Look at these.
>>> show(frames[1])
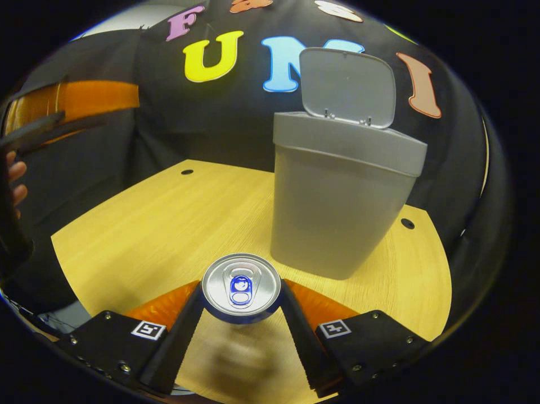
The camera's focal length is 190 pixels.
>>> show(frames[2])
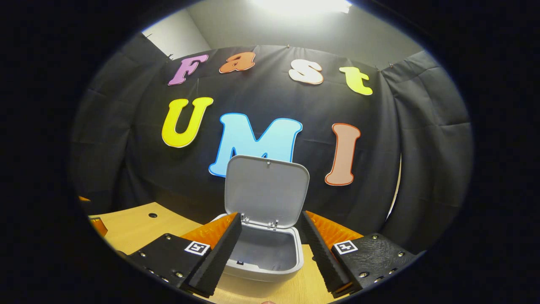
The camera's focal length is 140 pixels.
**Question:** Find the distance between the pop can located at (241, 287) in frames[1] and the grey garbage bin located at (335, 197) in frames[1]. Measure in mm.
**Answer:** 162

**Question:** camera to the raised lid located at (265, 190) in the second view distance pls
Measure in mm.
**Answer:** 285

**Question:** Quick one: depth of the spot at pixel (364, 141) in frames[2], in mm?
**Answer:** 502

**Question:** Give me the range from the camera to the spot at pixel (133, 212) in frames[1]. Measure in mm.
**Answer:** 405

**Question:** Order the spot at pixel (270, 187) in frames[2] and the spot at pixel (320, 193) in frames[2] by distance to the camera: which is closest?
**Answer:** spot at pixel (270, 187) in frames[2]

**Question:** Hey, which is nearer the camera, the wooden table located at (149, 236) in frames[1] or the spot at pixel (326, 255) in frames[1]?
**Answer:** spot at pixel (326, 255) in frames[1]

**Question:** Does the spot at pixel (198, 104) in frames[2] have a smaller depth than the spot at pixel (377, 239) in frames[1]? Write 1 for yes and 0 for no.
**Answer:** 0

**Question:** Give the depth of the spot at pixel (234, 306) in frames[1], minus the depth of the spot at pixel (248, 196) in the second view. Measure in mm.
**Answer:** -188

